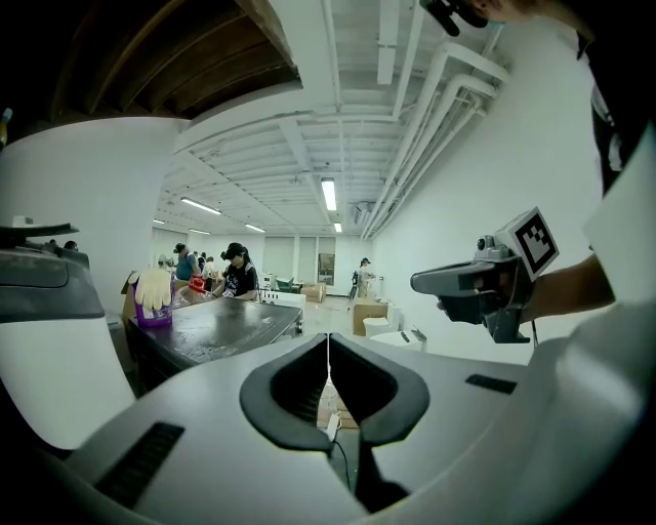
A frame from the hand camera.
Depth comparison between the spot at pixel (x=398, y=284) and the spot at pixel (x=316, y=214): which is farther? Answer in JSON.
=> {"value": "spot at pixel (x=316, y=214)"}
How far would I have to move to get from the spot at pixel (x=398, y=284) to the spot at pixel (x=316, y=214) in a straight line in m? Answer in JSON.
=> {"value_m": 2.99}
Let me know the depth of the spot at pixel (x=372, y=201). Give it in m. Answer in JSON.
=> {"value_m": 3.43}
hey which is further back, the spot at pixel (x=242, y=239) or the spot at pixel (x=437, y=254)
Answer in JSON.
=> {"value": "spot at pixel (x=242, y=239)"}
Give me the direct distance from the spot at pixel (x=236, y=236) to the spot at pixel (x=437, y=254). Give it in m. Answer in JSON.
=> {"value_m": 5.74}
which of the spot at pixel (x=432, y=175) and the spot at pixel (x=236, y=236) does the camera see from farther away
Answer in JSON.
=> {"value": "spot at pixel (x=236, y=236)"}
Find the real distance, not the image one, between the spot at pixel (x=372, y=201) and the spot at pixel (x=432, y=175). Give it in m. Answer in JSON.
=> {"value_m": 1.84}
